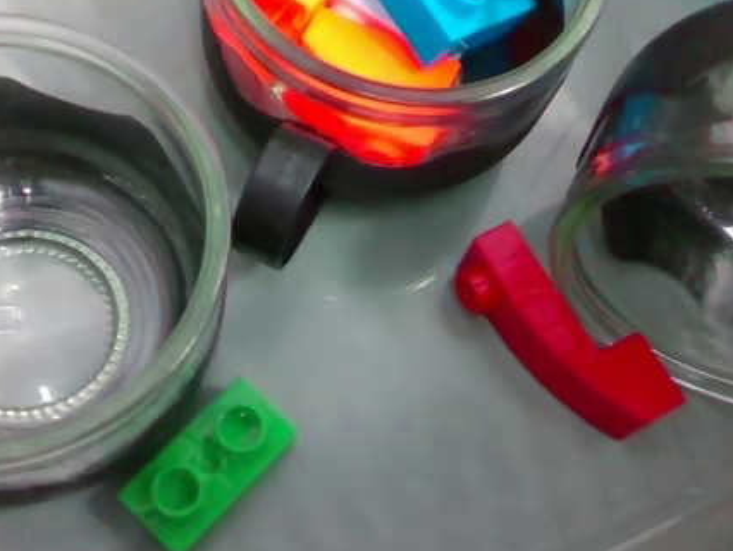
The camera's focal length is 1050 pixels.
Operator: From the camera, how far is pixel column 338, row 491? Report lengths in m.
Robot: 0.20m.
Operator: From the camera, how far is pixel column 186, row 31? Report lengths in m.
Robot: 0.24m.
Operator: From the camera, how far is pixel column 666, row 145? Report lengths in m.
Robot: 0.18m.
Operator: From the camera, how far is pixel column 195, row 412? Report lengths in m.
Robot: 0.20m.
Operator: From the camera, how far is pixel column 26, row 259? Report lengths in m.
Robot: 0.20m.
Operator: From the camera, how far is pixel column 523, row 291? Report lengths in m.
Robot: 0.21m.
